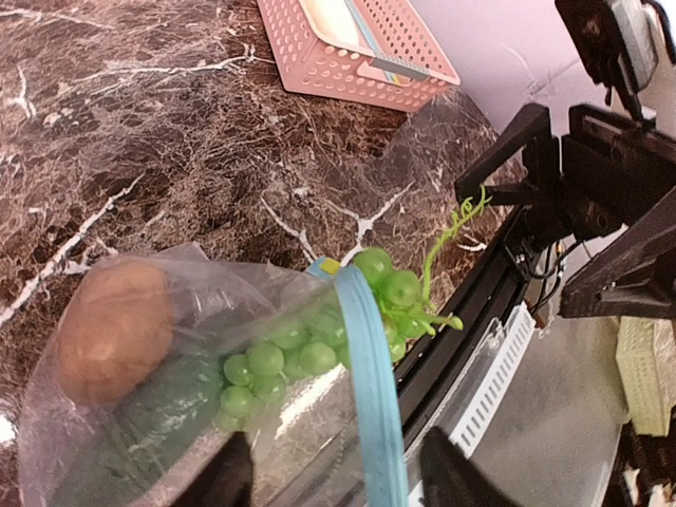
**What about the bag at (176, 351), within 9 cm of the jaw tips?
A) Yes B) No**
B)

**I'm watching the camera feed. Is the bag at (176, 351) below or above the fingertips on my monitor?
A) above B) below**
A)

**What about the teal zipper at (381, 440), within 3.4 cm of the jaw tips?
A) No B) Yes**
B)

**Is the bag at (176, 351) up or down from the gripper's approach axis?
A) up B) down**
B)

